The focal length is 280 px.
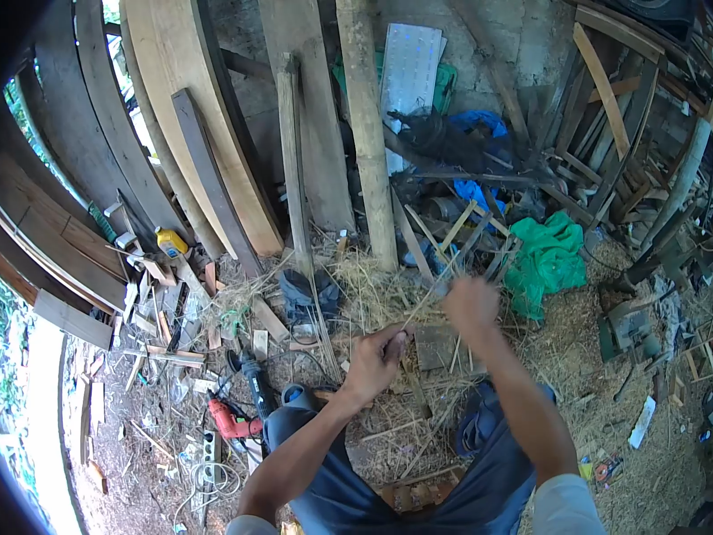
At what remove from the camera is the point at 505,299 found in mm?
801

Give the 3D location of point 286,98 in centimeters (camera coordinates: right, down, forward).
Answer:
(-20.7, -46.8, 64.5)

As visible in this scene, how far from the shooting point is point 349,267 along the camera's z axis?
35.98 inches

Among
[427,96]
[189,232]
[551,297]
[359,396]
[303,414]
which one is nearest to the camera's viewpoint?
[359,396]

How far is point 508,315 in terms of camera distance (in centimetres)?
79.9

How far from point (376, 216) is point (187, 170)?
685 millimetres

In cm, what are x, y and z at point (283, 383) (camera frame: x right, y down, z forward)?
(-25.1, 38.5, 84.8)

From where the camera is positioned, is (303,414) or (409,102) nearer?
(303,414)

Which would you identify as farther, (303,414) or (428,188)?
(428,188)

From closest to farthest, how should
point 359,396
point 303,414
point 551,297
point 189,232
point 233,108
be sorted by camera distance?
point 359,396
point 303,414
point 233,108
point 551,297
point 189,232

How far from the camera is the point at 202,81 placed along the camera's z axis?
551 millimetres

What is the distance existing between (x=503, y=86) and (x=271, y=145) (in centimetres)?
102.2

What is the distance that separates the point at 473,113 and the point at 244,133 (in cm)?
104.5

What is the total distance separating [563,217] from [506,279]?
1.031ft

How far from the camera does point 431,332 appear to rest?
0.645 meters

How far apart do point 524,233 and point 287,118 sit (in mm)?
819

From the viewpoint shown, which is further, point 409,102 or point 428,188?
point 428,188

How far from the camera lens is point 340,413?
319 millimetres

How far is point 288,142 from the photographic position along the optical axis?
70.7cm

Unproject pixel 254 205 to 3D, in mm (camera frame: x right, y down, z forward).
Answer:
(-369, -221, 925)

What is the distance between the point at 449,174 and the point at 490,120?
52.7 cm

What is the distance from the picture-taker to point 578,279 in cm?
71.3

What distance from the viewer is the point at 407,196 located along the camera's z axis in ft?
3.724
